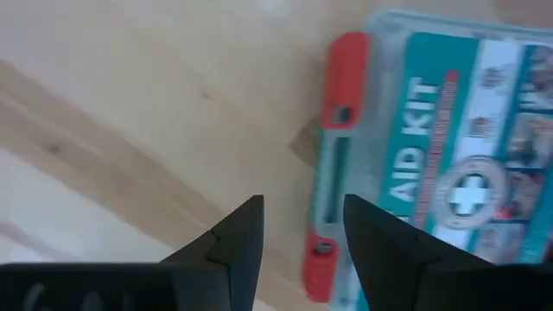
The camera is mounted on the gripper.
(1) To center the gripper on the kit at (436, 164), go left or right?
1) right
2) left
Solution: 1)
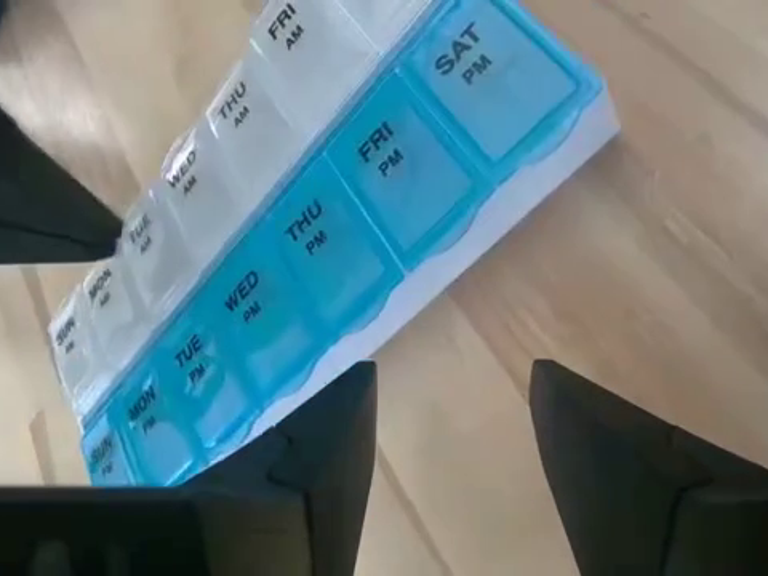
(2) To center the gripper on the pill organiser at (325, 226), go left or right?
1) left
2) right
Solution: 1)
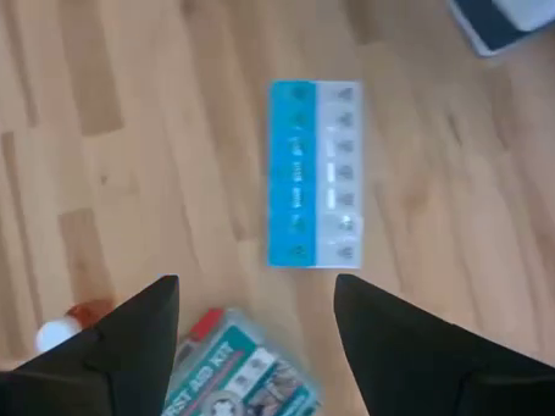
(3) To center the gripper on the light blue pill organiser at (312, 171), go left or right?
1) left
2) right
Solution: 2)
